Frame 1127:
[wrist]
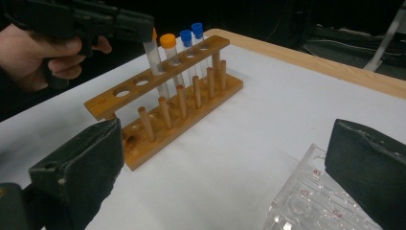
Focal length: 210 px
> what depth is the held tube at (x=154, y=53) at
265 mm
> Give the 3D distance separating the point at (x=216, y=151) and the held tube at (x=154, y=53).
154 mm
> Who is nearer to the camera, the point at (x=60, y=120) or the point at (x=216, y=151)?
the point at (x=216, y=151)
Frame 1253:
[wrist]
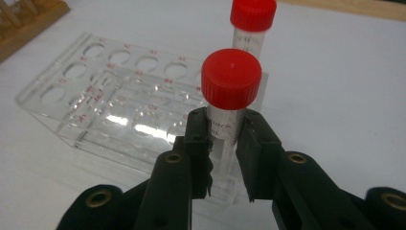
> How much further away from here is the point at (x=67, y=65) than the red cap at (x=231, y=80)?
101 mm
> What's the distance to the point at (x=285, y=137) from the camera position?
198 mm
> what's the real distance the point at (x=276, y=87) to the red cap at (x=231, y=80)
194 mm
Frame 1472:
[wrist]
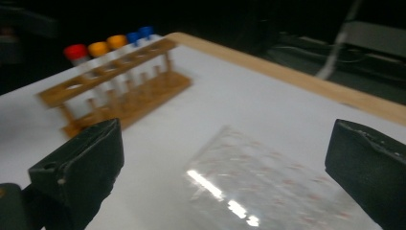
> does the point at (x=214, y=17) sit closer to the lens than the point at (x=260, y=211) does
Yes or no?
no
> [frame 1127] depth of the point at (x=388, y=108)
320 mm
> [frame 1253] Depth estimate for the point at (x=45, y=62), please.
260 mm
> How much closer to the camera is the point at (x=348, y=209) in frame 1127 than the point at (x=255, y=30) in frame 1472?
1423 mm
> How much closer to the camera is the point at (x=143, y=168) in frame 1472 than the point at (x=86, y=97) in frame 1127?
117 mm
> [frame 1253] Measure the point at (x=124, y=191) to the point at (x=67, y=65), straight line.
108 mm
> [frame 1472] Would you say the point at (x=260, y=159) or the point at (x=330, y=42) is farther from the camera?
the point at (x=330, y=42)
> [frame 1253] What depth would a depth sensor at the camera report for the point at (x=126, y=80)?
148 mm
